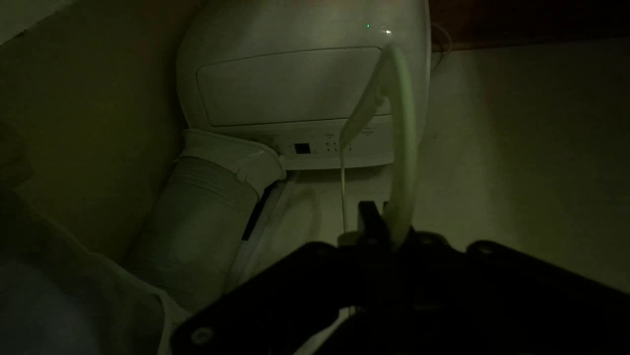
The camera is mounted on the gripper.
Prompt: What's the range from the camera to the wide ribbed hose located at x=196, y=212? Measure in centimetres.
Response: ~55.7 cm

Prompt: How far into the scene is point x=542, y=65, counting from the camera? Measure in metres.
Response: ~0.910 m

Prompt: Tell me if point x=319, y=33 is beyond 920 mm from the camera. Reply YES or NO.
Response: NO

